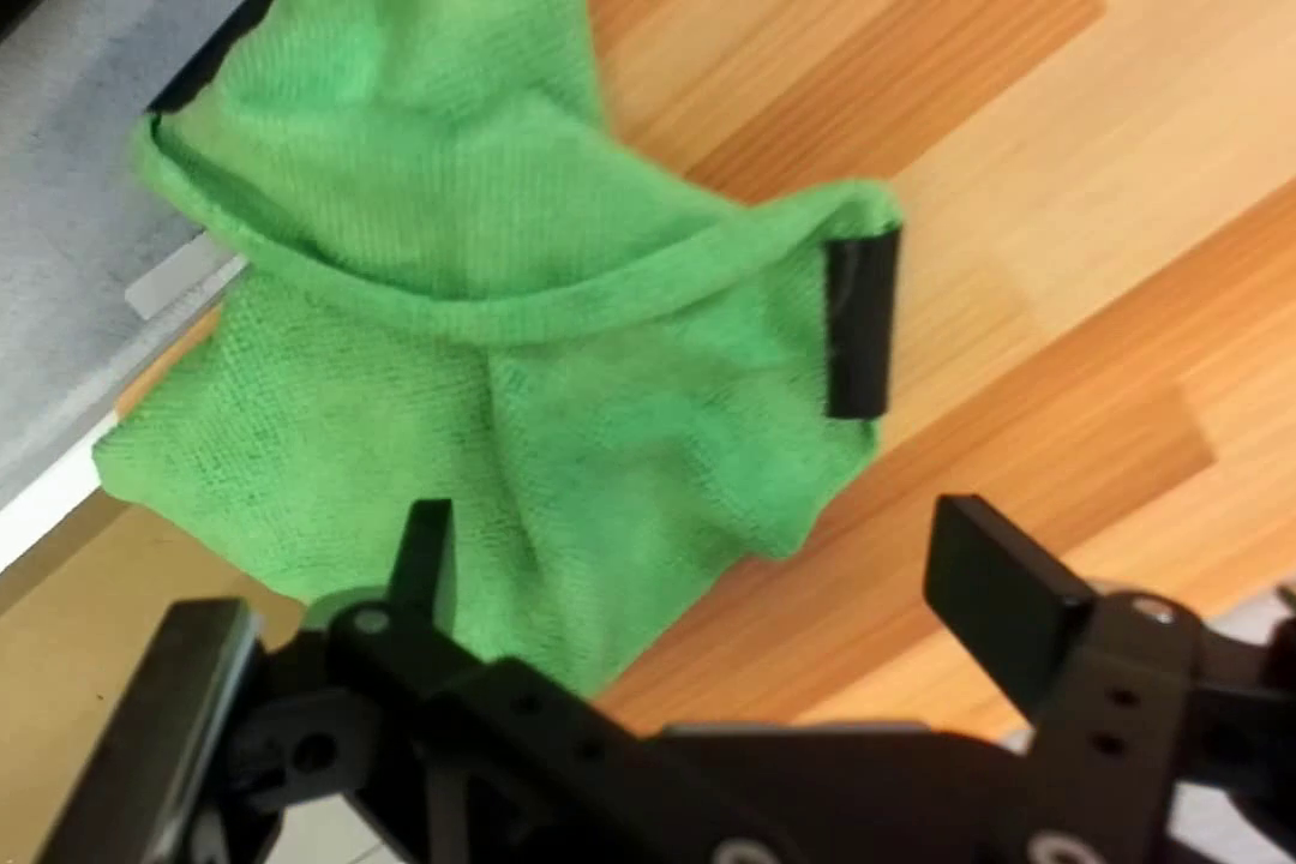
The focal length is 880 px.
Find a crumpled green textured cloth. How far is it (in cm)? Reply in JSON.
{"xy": [498, 408], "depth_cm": 20.6}
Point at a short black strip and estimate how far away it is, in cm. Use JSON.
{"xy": [862, 324], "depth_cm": 20.1}
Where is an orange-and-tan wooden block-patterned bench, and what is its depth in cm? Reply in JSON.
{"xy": [1098, 300], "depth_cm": 21.8}
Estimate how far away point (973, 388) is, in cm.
22.7
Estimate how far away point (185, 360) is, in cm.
20.7
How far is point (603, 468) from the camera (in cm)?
21.6
